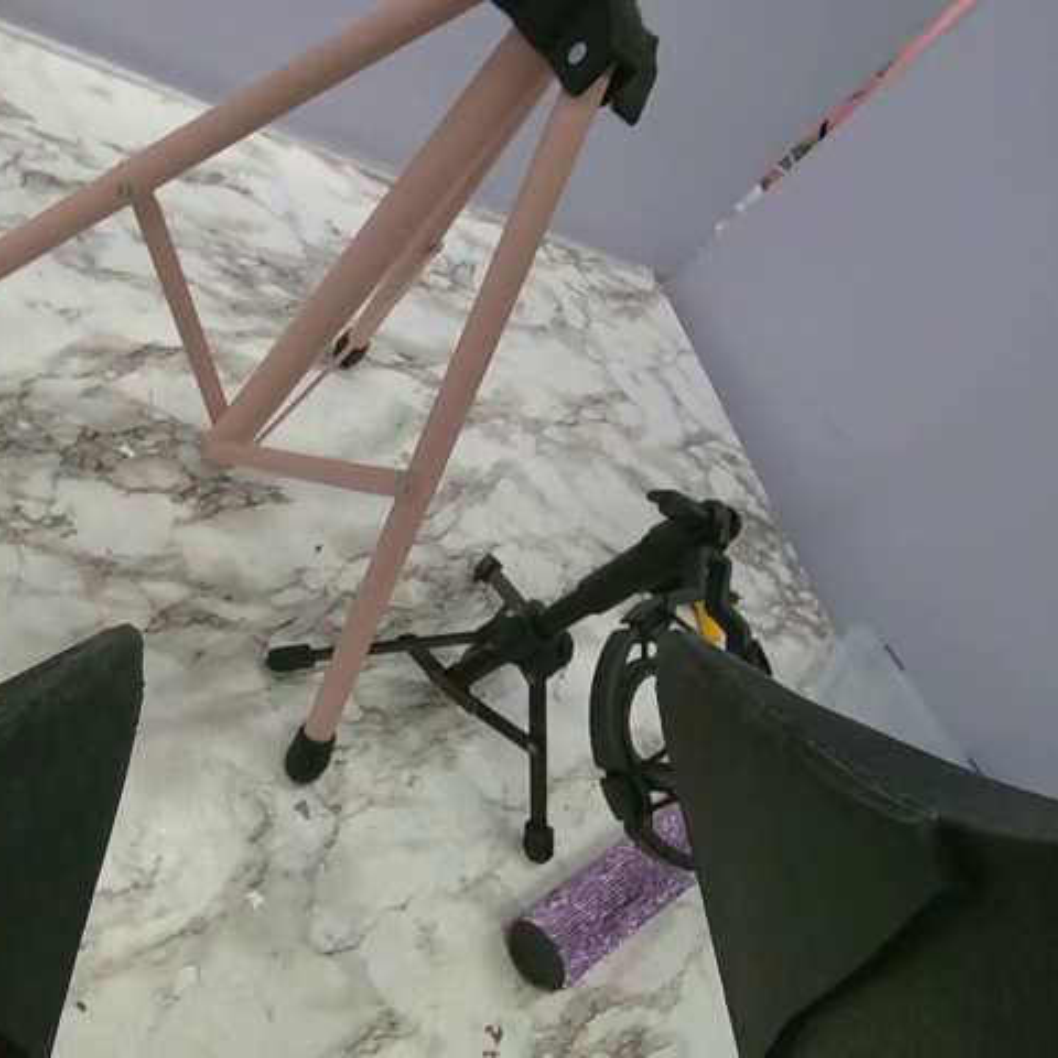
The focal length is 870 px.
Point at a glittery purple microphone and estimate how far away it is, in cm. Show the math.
Position in the image: (594, 913)
Edges: (571, 881), (621, 942)
Span in the image = √((621 − 571)² + (942 − 881)²) = 79 px
True span ≈ 3.7 cm
Depth = focal length × true span / span in the image = 870 × 3.7 / 79 = 40.7 cm
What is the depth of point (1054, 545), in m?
0.704
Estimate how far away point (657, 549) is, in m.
0.358
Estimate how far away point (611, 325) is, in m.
0.840
